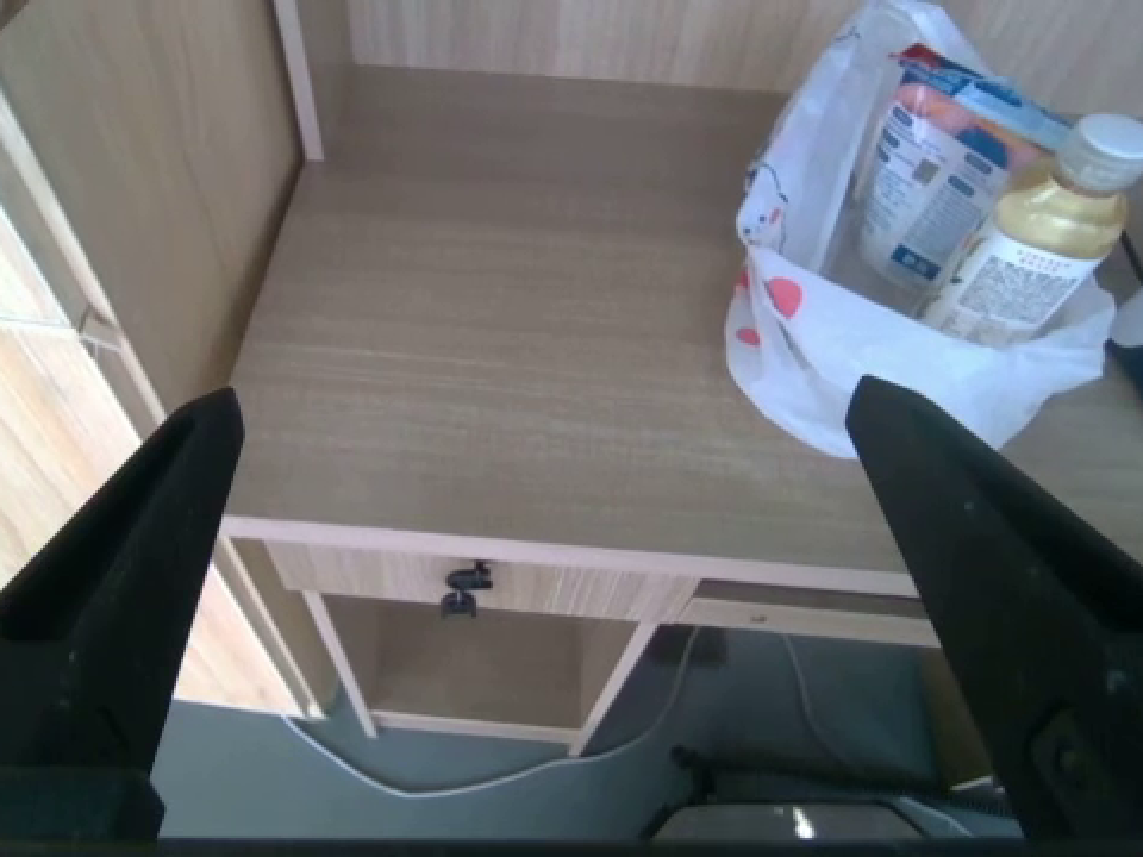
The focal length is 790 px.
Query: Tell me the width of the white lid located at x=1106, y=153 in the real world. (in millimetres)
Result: approximately 38 millimetres
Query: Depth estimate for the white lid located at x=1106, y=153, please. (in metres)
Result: approximately 0.383 metres
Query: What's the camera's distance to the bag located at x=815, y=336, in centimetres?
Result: approximately 46.1 centimetres
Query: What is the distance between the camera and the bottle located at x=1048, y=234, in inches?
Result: approximately 16.3 inches
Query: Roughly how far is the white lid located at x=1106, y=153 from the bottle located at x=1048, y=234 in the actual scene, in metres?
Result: approximately 0.044 metres
